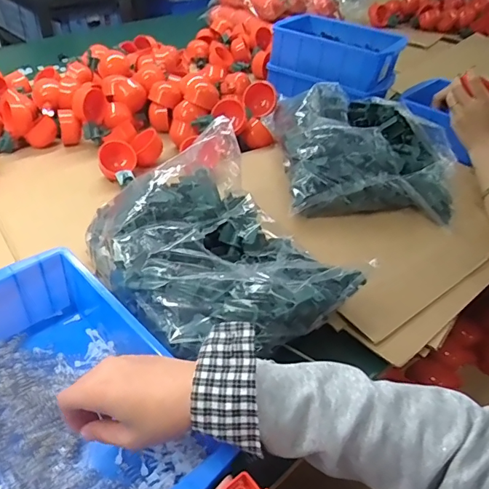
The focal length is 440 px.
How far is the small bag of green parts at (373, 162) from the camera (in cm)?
72.4
